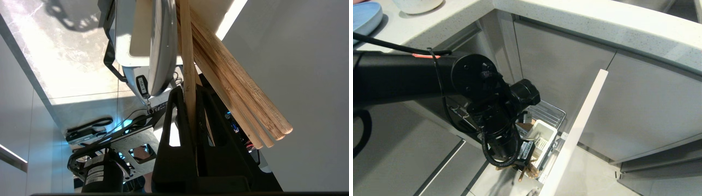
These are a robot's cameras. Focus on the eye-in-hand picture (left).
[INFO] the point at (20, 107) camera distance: 58.8 cm
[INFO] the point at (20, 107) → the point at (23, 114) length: 3.1 cm
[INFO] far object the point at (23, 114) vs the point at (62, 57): the point at (62, 57)
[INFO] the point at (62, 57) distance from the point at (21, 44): 13.1 cm
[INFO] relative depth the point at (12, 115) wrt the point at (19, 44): -10.5 cm
